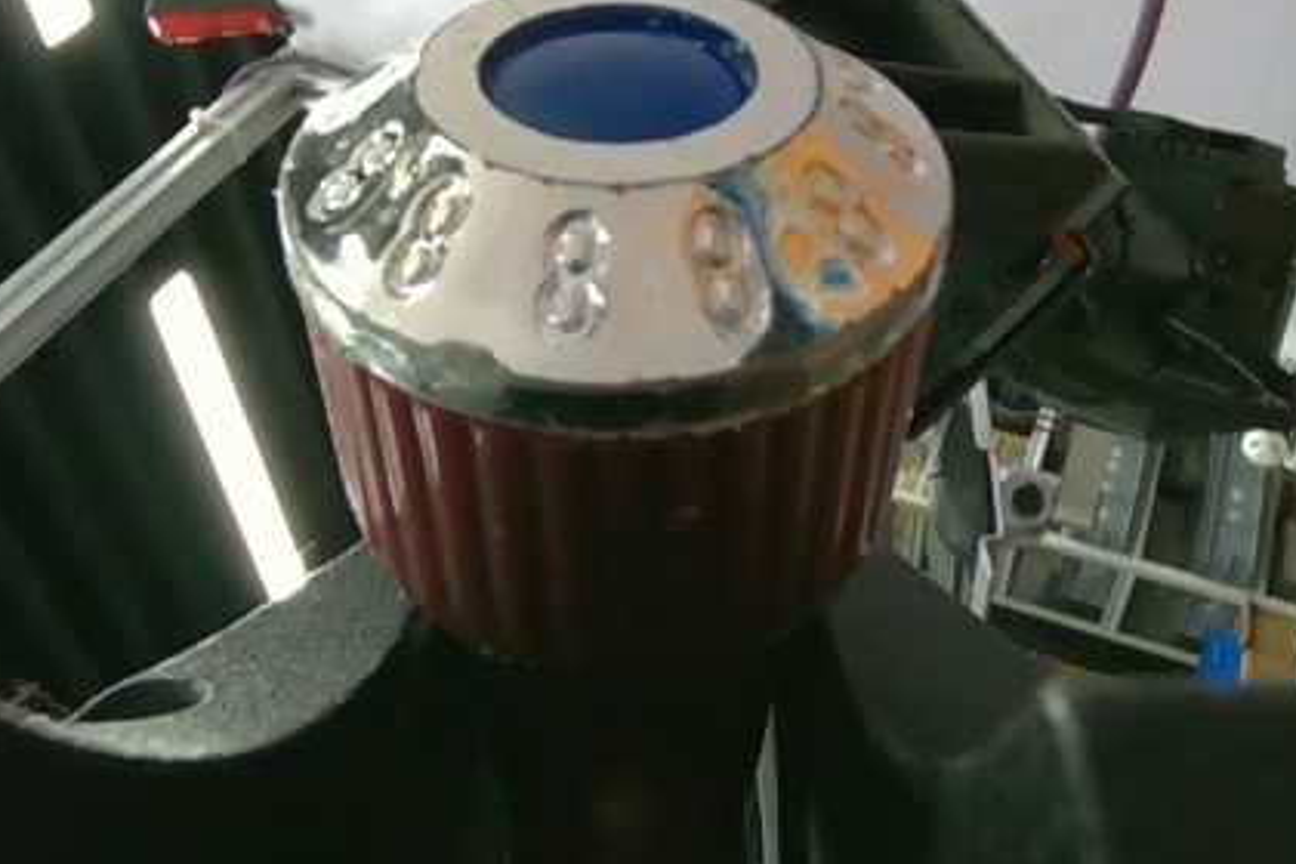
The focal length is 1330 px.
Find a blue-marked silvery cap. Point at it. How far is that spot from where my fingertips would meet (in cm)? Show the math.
Where the fingertips would meet: at (650, 450), depth ≈ 14.9 cm
Blue-marked silvery cap: at (621, 72), depth ≈ 8.4 cm
Ahead = object depth - fingertip depth = 8.4 - 14.9 = -6.5 cm
Right of the fingertips ≈ 0.1 cm
Down from the fingertips ≈ -3.2 cm
Total distance = √(ahead² + right² + down²) = √((-6.5)² + 0.1² + (-3.2)²) = 7.2 cm
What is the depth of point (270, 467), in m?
3.532
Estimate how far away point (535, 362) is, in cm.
7.1
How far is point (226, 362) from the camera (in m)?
3.285
